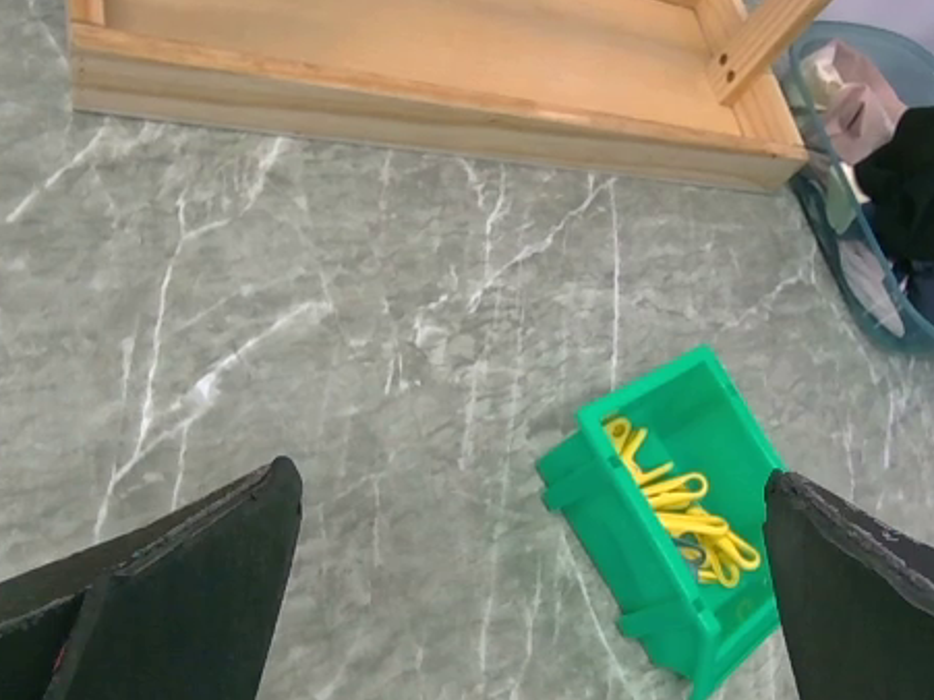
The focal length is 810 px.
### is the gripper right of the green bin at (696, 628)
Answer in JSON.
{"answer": false}

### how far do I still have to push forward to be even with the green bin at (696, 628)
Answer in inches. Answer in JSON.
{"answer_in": 4.0}

